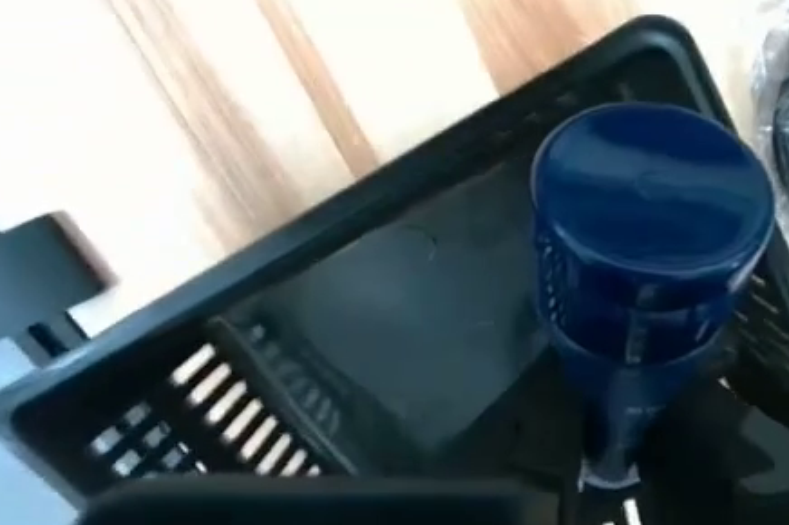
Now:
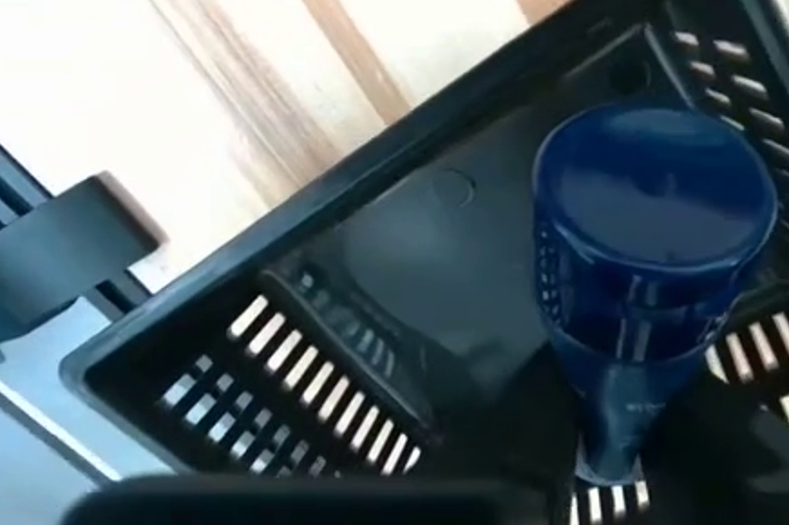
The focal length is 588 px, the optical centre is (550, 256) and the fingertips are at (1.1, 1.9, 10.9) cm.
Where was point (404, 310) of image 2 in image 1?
[356, 366]
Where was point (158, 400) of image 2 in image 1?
[86, 447]
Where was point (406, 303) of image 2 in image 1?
[361, 357]
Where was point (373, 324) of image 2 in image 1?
[321, 382]
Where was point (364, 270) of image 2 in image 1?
[321, 321]
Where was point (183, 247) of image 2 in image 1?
[132, 290]
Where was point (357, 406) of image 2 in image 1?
[298, 463]
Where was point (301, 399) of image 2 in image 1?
[240, 453]
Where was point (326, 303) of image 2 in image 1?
[275, 356]
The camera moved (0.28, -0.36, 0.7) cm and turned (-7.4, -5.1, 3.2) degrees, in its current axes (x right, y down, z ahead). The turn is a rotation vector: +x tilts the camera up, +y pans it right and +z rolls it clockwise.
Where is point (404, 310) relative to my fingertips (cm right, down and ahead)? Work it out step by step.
In image 1: (356, 366)
Lens distortion: small
With the camera's turn undone = (356, 366) rotated by (7.4, 5.1, -3.2) degrees = (419, 296)
Parallax in x = 419 - 404 = 15 px
Pixels from centre = 419 - 550 = -131 px
Depth = (focal length · move right - pixels from centre · move ahead) / parallax = (588 · 0.28 - (-131) · 0.7) / 15 = (164.64 - (-91.7)) / 15 = 256.34 / 15 = 17.1 cm
Right of the camera = (x - centre x) · depth / focal length = (404 - 550) · 17.1 / 588 = -4.2 cm
Down from the camera = (y - centre y) · depth / focal length = (310 - 256) · 17.1 / 588 = 1.6 cm
Offset = (right, down, depth) - fingertips = (-4.2, 1.6, 17.1) - (1.1, 1.9, 10.9) = (-5.3, -0.3, 6.2) cm
Would closing now pinch that exact spot? no
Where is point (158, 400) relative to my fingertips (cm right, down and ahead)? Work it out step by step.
In image 1: (86, 447)
Lens distortion: small
With the camera's turn undone = (86, 447) rotated by (7.4, 5.1, -3.2) degrees = (187, 379)
Parallax in x = 187 - 158 = 29 px
Pixels from centre = 187 - 550 = -363 px
Depth = (focal length · move right - pixels from centre · move ahead) / parallax = (588 · 0.28 - (-363) · 0.7) / 29 = (164.64 - (-254.1)) / 29 = 418.74 / 29 = 14.4 cm
Right of the camera = (x - centre x) · depth / focal length = (158 - 550) · 14.4 / 588 = -9.6 cm
Down from the camera = (y - centre y) · depth / focal length = (400 - 256) · 14.4 / 588 = 3.5 cm
Offset = (right, down, depth) - fingertips = (-9.6, 3.5, 14.4) - (1.1, 1.9, 10.9) = (-10.7, 1.6, 3.5) cm
Would closing now pinch that exact spot? no
